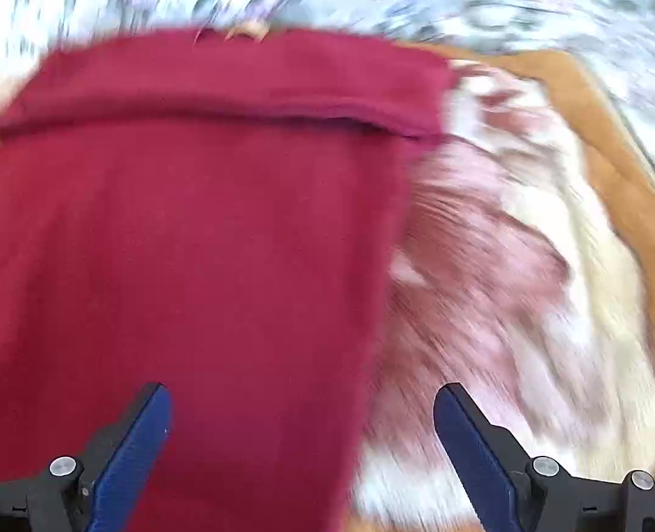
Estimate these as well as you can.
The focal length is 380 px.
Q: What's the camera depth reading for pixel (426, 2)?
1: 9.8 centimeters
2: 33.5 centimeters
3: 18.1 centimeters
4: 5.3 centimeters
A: 2
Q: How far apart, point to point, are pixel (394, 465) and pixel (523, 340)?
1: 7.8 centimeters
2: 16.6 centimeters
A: 1
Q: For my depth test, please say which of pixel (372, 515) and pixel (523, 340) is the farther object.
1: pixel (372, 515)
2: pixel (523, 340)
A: 2
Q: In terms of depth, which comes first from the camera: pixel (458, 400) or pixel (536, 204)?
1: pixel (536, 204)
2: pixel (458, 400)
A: 2
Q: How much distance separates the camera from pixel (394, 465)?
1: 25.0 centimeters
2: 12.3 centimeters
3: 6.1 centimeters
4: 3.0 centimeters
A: 2
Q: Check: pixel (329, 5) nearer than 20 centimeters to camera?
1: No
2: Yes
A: 1
